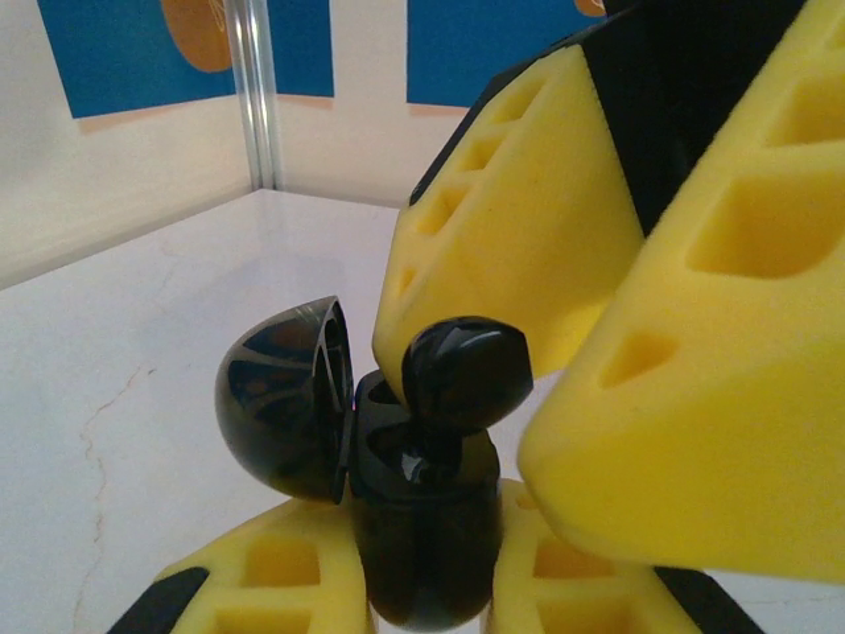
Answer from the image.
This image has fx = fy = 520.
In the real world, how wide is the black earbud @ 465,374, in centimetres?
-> 1.6 centimetres
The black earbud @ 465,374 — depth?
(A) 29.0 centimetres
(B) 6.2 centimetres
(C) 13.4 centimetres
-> B
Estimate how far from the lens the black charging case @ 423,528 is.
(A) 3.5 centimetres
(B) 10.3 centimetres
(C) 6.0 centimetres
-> C
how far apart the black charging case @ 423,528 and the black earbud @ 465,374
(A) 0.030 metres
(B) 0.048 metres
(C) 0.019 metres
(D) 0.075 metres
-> C
